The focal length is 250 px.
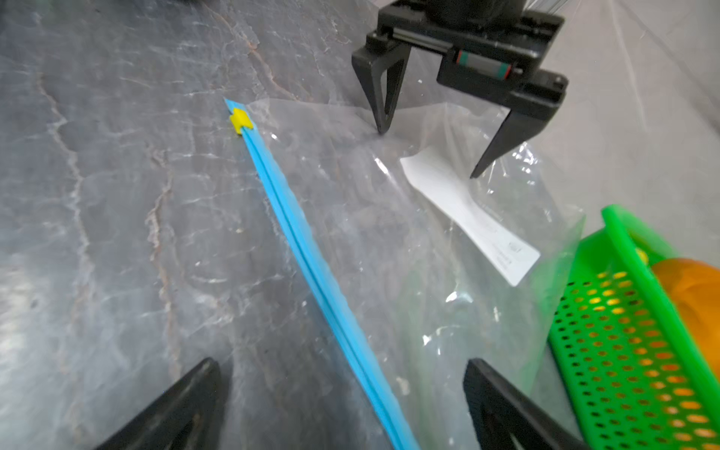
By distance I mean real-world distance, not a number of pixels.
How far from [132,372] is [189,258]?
4.5 cm

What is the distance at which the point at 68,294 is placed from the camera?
0.093 metres

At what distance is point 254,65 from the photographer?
195mm

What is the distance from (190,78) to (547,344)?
14.87 inches

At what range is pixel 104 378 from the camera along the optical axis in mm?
90

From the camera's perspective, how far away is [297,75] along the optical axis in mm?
219

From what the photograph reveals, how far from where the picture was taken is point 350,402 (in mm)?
133

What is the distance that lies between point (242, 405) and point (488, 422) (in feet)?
0.313

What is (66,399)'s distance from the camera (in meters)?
0.084

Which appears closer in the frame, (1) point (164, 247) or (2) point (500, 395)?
(2) point (500, 395)

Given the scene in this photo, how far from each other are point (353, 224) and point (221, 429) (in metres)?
0.125

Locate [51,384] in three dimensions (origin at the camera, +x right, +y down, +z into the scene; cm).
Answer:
(-9.8, 4.9, 8.3)

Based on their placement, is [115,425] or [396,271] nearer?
[115,425]

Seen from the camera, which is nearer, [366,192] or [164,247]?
[164,247]

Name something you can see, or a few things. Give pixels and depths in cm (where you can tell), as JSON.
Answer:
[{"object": "green basket", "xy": [623, 350], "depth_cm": 20.6}, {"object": "yellow slider", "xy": [240, 120], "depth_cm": 16.7}, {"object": "clear zip-top bag", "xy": [390, 233]}]

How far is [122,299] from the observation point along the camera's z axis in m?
0.101

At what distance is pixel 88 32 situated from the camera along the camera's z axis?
136 mm

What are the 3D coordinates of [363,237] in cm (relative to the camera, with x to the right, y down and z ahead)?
(1.2, 0.8, 18.3)
